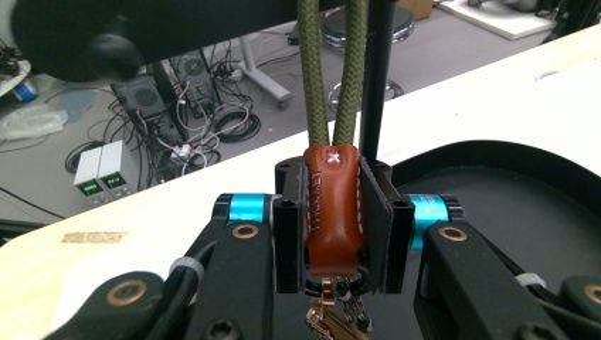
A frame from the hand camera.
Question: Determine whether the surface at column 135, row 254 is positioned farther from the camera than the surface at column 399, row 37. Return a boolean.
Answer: false

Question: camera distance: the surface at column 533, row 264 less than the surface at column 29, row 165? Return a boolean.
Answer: true

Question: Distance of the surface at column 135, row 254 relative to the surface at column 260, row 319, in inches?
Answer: 9.9 inches

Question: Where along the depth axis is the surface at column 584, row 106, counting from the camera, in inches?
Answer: 12.1 inches

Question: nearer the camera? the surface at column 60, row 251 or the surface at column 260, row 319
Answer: the surface at column 260, row 319

